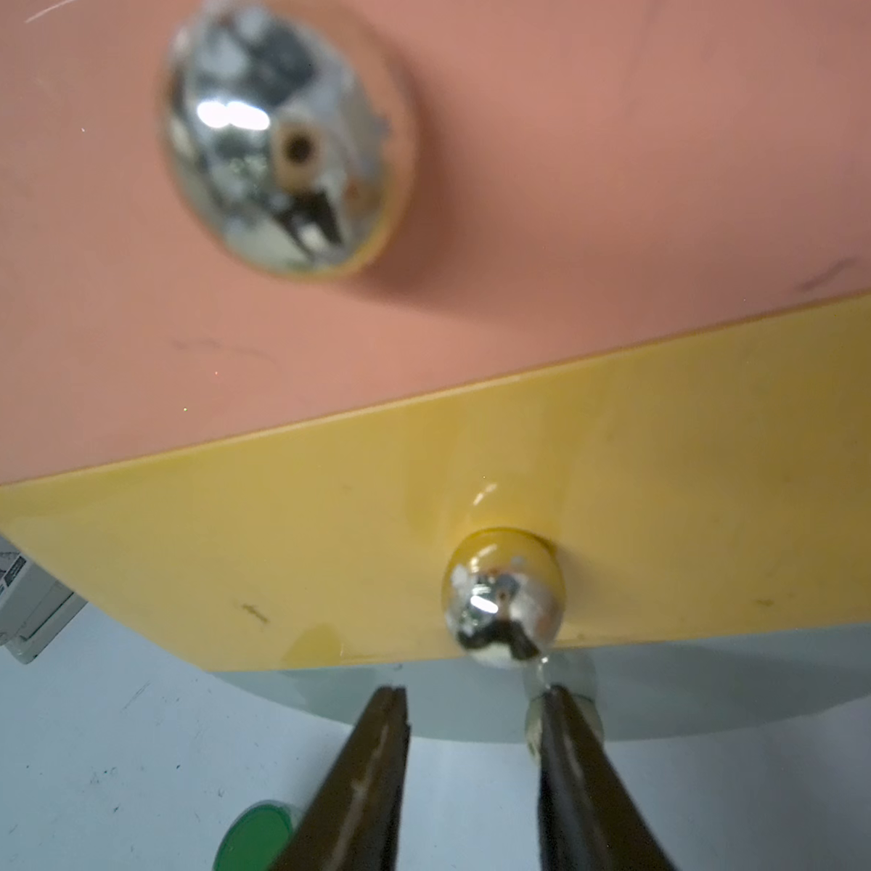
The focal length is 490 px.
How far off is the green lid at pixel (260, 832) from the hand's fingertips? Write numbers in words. one hundred thirty-two millimetres
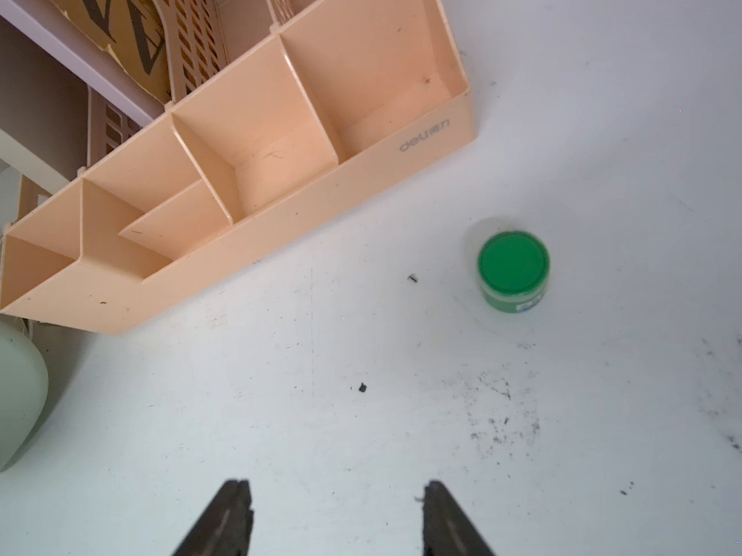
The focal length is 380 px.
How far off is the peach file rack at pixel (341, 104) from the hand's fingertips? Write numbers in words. two hundred forty millimetres
